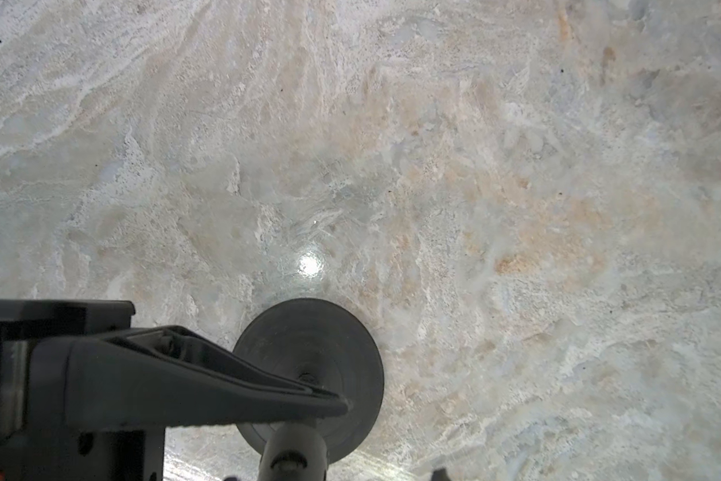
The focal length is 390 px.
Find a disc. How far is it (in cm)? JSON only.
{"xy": [303, 340], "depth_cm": 28.6}
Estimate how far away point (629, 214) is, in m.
0.316
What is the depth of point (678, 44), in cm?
32.5
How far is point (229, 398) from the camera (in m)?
0.114
